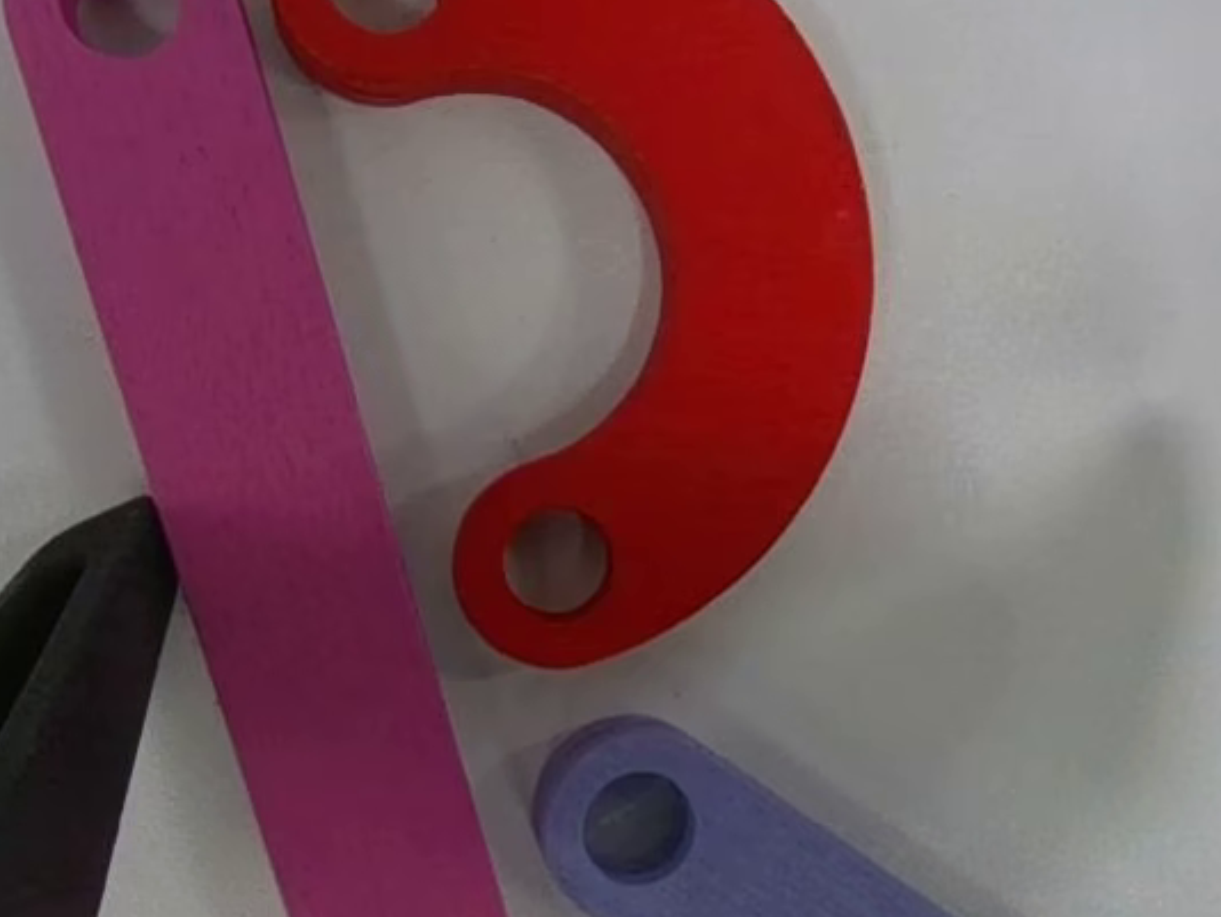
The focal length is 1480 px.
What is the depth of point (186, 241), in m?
0.117
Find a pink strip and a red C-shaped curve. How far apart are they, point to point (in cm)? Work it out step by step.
Pink strip: at (156, 124), depth ≈ 11.6 cm
Red C-shaped curve: at (604, 21), depth ≈ 12.3 cm
Gap in the image plane ≈ 3.7 cm
Depth gap = 12.3 − 11.6 = 0.7 cm
Total distance = √(gap in the image plane² + depth gap²) = √(3.7² + 0.7²) = 3.8 cm
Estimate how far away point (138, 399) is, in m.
0.118
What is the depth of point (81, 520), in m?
0.124
